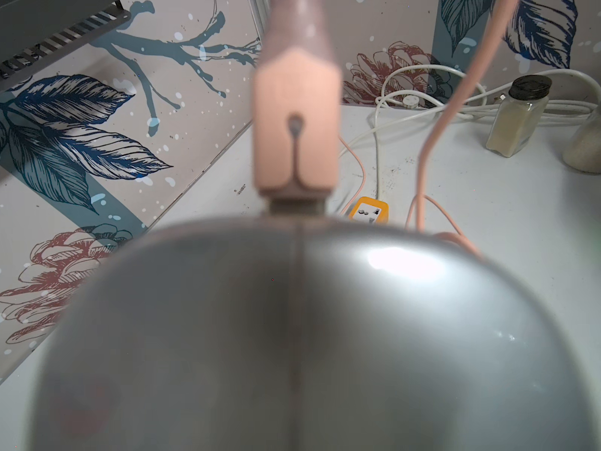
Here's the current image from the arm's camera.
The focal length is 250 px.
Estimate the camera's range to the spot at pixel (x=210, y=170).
It's roughly 63.3 centimeters from the lens.
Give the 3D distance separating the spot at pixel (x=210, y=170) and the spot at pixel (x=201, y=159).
~6.0 centimeters
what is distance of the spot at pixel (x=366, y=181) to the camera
Depth: 49.3 centimeters.
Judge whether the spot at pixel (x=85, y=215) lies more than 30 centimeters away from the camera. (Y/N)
Y
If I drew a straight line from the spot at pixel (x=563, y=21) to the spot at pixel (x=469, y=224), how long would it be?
That's roughly 35.7 centimeters.
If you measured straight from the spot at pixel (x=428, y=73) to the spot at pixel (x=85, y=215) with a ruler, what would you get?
About 79.5 centimeters apart.
